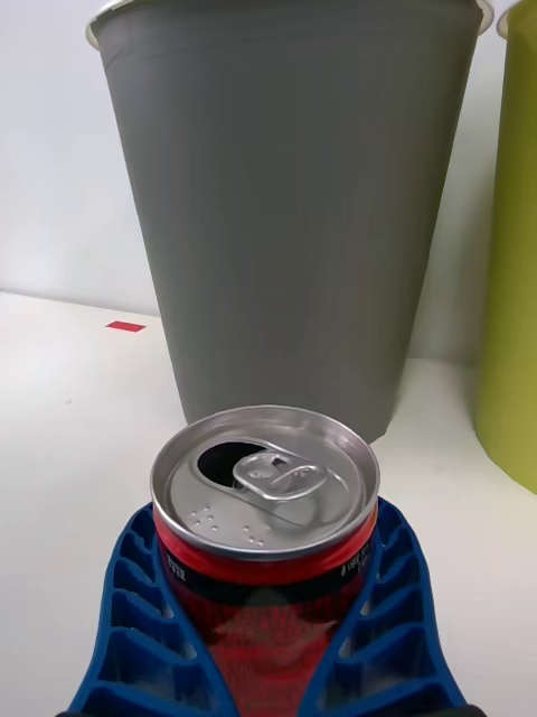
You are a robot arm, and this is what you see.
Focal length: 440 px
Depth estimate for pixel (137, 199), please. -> 23.3 cm
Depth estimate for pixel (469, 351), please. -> 38.7 cm
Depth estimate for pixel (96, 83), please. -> 43.5 cm
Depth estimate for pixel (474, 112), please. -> 31.5 cm
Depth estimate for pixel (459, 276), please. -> 36.4 cm
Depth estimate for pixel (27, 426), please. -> 31.4 cm
